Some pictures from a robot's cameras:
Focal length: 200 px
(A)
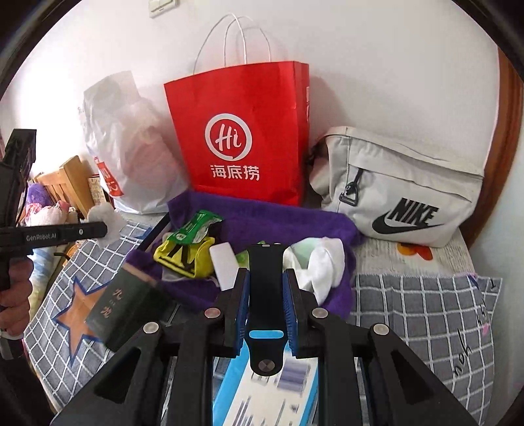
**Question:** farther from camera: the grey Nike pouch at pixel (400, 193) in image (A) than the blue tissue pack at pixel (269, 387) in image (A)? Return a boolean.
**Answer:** true

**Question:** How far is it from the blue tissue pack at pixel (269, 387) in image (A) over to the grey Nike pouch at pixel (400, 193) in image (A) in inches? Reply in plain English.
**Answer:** Around 12.1 in.

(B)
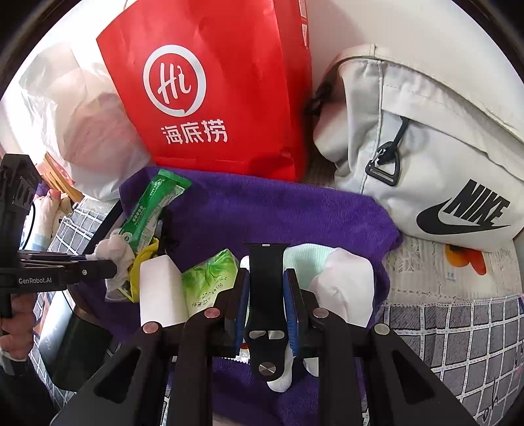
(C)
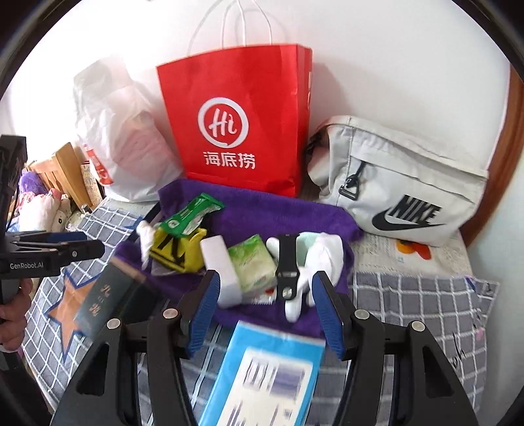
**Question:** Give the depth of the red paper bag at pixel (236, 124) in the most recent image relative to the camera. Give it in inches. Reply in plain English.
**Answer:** Maybe 10.6 in.

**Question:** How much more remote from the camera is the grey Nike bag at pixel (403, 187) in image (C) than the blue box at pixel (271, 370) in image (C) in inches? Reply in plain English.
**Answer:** Around 4.0 in, I think.

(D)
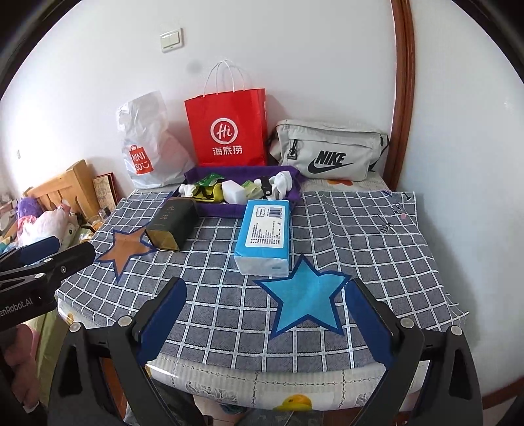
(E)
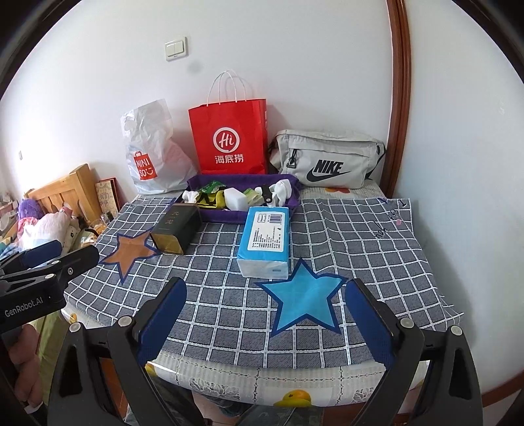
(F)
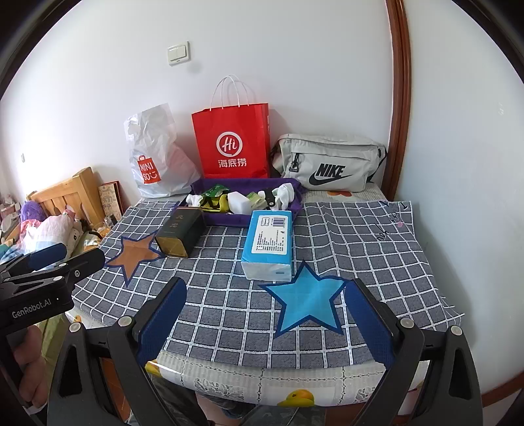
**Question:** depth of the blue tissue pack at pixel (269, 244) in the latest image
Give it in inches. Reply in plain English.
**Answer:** Around 14.9 in.

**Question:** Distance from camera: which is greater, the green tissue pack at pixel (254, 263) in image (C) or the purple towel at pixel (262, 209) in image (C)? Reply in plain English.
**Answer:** Farther: the purple towel

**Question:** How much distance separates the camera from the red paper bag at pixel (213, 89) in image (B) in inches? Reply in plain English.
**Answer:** Its depth is about 5.9 in.

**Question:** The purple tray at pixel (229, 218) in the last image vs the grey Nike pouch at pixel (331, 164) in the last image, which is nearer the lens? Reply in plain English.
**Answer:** The purple tray is closest.

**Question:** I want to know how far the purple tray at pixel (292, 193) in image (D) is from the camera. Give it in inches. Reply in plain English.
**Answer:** Approximately 19.3 in.

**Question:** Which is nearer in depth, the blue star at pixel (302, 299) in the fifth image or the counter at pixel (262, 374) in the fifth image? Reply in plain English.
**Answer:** Looks like the counter.

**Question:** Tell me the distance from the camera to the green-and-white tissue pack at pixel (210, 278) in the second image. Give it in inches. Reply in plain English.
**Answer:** Roughly 6.0 in from the viewpoint.

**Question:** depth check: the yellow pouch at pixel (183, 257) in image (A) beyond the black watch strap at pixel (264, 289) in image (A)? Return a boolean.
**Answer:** true

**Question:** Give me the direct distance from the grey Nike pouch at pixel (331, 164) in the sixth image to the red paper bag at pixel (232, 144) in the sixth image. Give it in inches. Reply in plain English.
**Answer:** Around 12.4 in.

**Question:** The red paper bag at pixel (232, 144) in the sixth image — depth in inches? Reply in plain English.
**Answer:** It's about 23.5 in away.

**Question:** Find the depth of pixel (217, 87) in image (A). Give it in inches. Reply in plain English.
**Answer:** Its depth is about 9.8 in.

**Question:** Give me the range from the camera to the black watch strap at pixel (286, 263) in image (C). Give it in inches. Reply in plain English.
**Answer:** The camera is 9.4 in from the black watch strap at pixel (286, 263) in image (C).

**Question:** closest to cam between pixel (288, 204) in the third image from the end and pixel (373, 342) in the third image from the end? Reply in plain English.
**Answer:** Pixel (373, 342) in the third image from the end, it seems.

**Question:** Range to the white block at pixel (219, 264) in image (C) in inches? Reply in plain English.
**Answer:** Maybe 8.9 in.

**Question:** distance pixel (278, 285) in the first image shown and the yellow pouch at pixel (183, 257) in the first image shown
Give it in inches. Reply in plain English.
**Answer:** Somewhere around 8.9 in.

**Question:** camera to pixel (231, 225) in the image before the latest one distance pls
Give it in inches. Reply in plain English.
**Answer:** About 19.7 in.

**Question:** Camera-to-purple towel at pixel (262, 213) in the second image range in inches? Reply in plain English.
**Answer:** 8.7 in, roughly.

